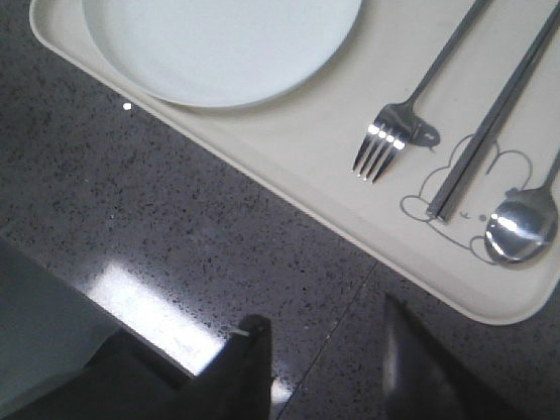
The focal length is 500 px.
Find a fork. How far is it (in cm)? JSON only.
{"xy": [396, 127], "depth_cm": 30.6}
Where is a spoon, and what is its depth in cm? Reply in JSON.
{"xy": [523, 224], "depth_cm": 29.2}
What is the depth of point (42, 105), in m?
0.33
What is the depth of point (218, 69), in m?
0.33
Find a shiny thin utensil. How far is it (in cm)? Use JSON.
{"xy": [442, 206], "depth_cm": 30.1}
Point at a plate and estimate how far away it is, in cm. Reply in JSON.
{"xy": [209, 44], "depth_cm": 33.2}
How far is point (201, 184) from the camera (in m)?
0.31
